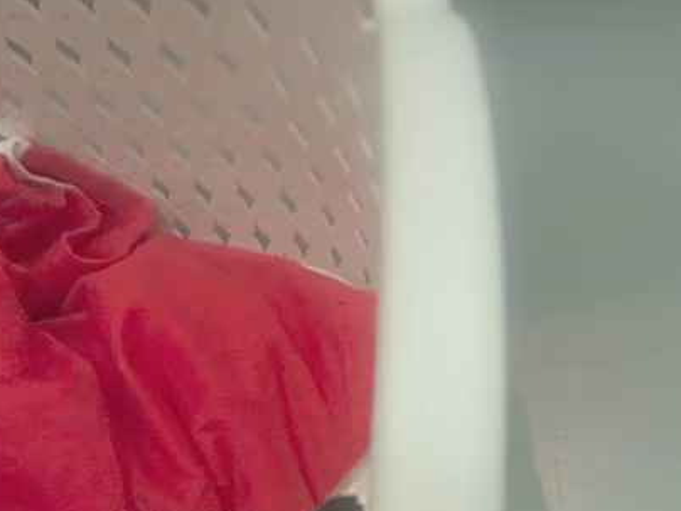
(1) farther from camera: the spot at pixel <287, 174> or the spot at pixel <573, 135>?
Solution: My answer is the spot at pixel <573, 135>.
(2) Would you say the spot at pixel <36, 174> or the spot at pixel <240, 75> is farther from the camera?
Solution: It's the spot at pixel <36, 174>.
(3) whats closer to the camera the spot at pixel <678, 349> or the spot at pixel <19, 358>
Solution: Going with the spot at pixel <19, 358>.
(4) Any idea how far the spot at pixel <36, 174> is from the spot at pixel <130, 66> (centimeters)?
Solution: Somewhere around 3.8 cm.
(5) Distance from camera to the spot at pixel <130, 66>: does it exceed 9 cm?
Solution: Yes
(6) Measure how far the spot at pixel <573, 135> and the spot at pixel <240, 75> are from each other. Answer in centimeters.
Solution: About 10.0 cm apart.
